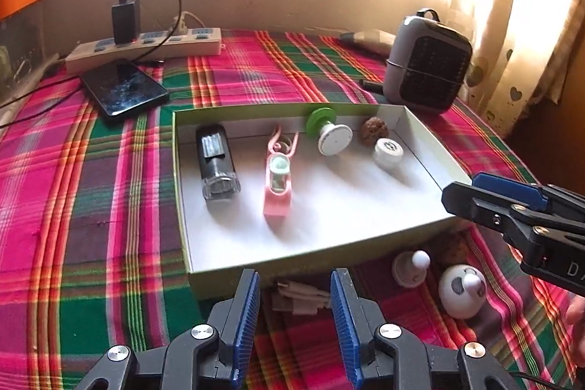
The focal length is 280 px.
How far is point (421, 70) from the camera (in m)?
0.309
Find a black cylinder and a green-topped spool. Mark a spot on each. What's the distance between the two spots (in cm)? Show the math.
Black cylinder: at (216, 164), depth ≈ 19.4 cm
Green-topped spool: at (327, 129), depth ≈ 24.0 cm
Offset in the image plane ≈ 9.1 cm
Depth offset = 24.0 - 19.4 = 4.6 cm
Distance = √(offset in the image plane² + depth offset²) = √(9.1² + 4.6²) = 10.2 cm
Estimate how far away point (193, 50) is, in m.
0.351
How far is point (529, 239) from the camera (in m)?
0.084
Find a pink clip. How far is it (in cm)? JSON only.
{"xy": [279, 187], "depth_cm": 19.6}
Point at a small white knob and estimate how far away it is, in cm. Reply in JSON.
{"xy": [410, 268], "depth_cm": 17.5}
